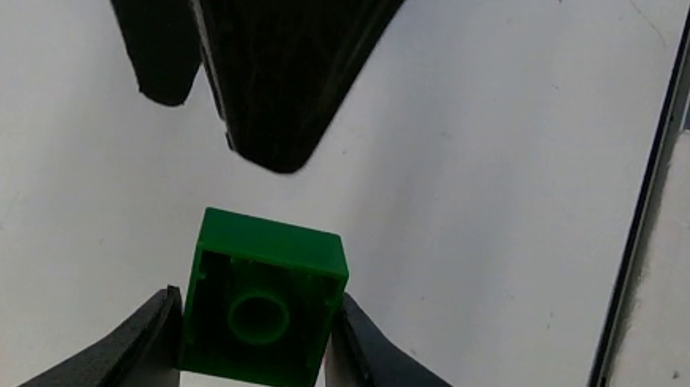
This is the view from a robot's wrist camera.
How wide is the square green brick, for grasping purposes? 0.030 meters
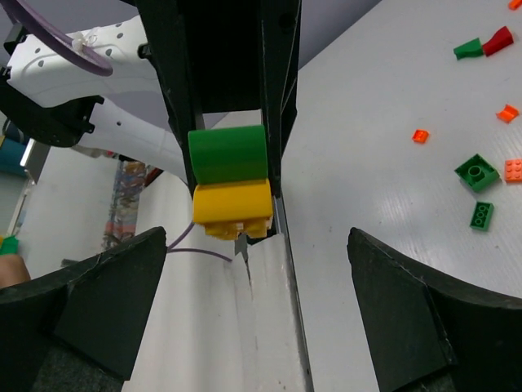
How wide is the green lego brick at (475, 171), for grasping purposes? 0.036 meters
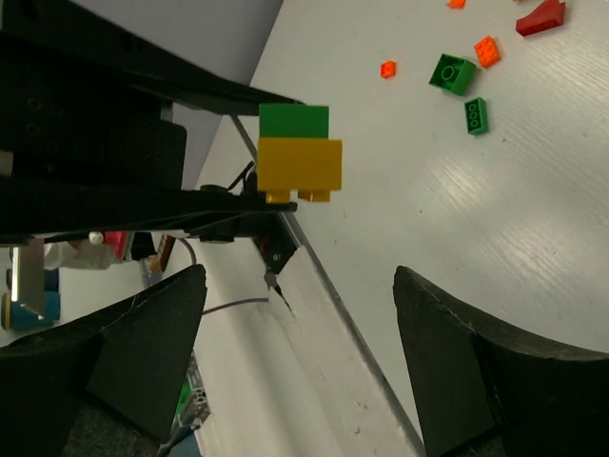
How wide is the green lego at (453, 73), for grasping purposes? 0.038 meters
